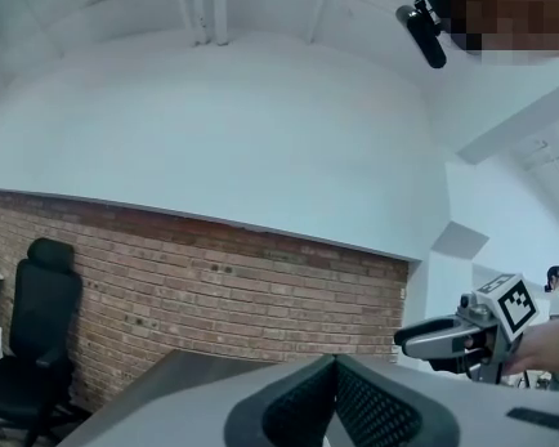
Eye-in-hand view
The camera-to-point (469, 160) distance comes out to 90.5 cm.
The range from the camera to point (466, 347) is 13.5 cm.
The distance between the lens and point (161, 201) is 96.1 cm.
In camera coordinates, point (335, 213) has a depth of 96.8 cm.
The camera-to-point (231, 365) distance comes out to 79.1 cm.
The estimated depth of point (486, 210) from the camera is 81.9 cm.
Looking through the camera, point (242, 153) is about 104.5 cm away.
